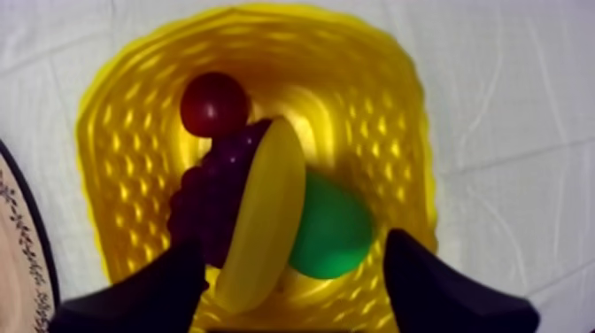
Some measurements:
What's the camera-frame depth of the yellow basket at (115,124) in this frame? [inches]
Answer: Roughly 6.6 inches.
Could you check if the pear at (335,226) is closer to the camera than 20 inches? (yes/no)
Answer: Yes.
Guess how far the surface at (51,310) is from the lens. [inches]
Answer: Roughly 9.2 inches.
